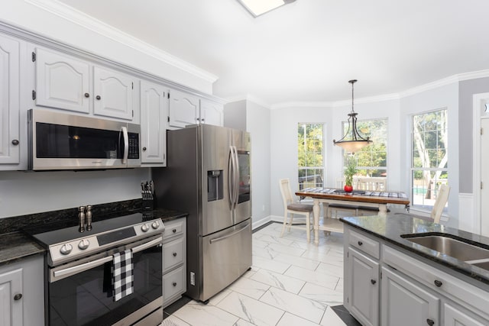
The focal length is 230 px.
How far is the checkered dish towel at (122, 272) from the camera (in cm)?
177.6
